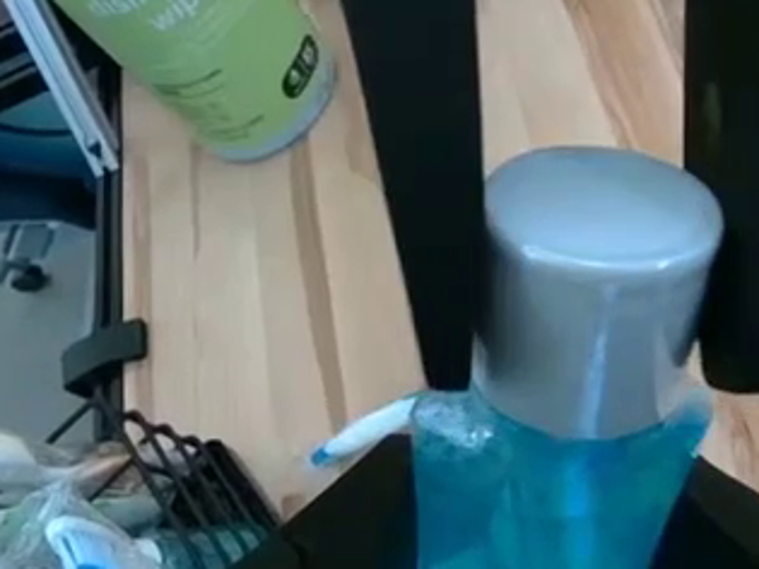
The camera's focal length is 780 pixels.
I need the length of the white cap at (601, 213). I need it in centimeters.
Roughly 2.7 centimeters.
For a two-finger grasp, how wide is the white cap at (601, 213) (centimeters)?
Roughly 1.8 centimeters.
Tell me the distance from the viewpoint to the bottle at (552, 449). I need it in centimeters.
Roughly 7.5 centimeters.
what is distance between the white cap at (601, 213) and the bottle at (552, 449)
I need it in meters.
Roughly 0.023 meters.
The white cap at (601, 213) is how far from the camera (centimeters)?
Roughly 6.7 centimeters.
